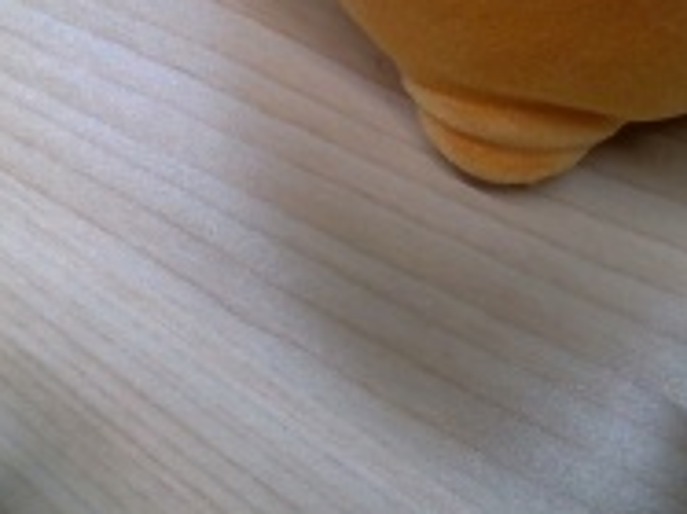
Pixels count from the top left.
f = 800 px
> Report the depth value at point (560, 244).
117 mm
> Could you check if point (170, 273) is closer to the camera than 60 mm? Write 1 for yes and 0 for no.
0
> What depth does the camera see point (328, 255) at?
114 mm
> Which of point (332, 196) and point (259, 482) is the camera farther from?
point (332, 196)
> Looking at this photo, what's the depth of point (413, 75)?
111 mm
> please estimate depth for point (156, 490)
97 mm
